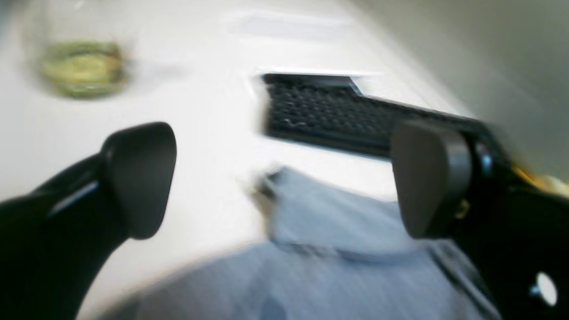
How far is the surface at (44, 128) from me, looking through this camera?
about 11.0 inches
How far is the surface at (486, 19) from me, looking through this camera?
about 20.8 inches
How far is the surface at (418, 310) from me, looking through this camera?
about 9.6 inches
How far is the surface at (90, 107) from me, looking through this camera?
about 12.1 inches
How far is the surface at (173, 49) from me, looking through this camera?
about 16.5 inches
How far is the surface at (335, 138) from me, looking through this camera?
about 14.1 inches
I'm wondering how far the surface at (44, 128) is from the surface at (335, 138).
about 12.6 inches
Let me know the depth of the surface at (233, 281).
about 8.9 inches
